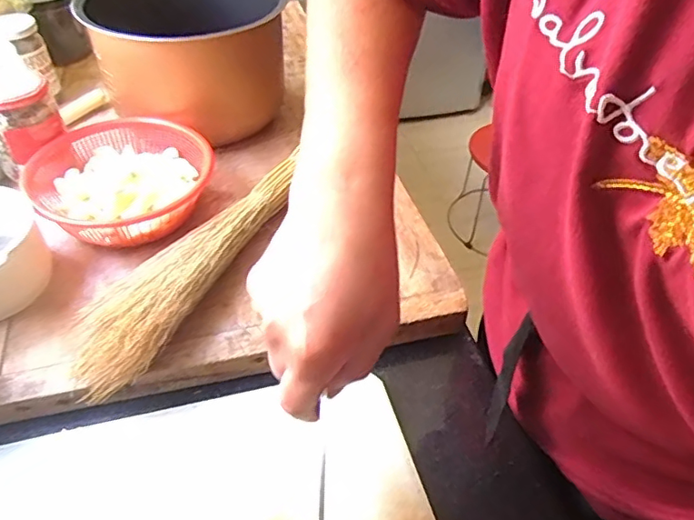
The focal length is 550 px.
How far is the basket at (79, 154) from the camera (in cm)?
56.7
